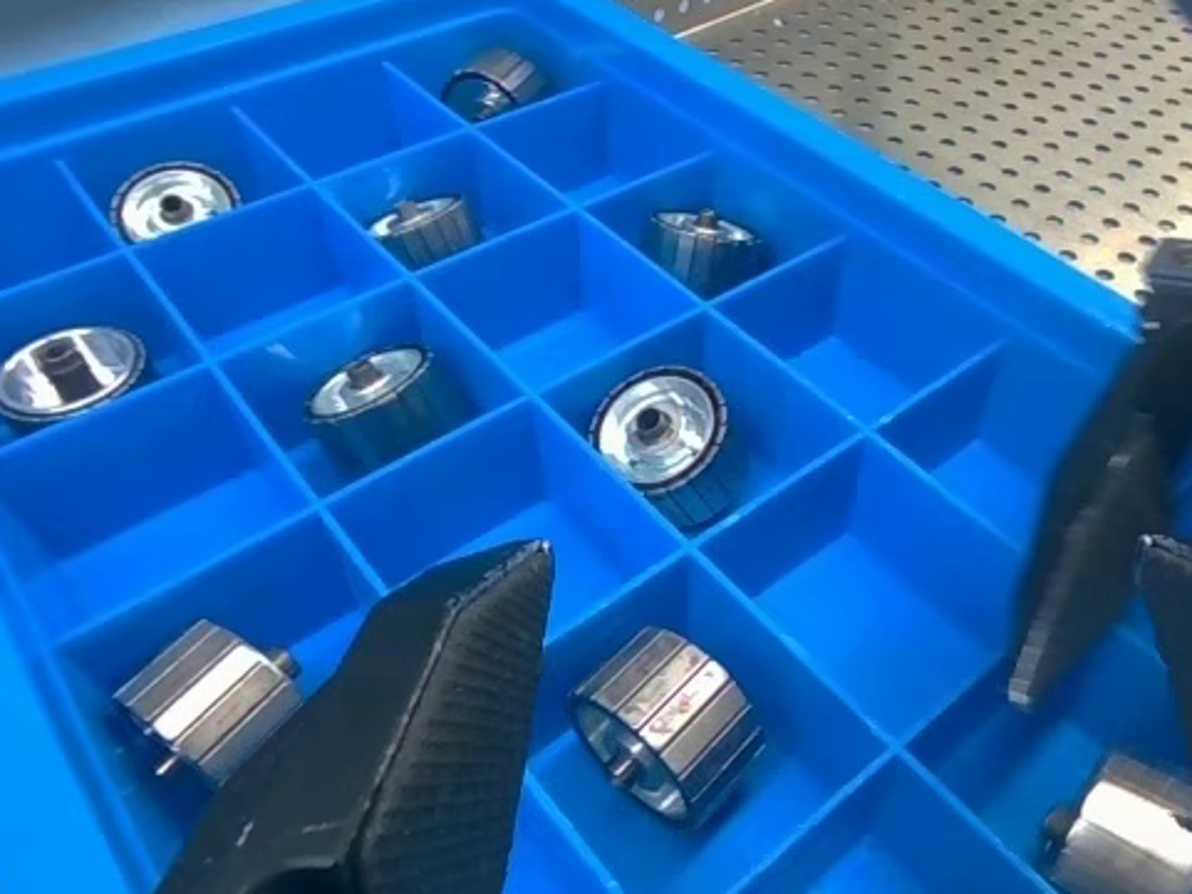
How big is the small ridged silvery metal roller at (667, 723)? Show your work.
Actual span ≈ 3.5 cm
Endpoints: (608, 664), (732, 789)
Span in pixels = √((732 - 608)² + (789 - 664)²) = 176 px
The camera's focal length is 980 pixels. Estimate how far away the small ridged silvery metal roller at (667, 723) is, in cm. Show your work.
Depth = focal length × actual span / span in pixels = 980 × 3.5 / 176 = 19.5 cm
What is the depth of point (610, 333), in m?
0.287
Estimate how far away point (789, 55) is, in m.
0.451
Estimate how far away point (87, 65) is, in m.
0.278
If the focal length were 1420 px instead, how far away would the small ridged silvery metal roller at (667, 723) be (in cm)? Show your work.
Depth = focal length × actual span / span in pixels = 1420 × 3.5 / 176 = 28.2 cm
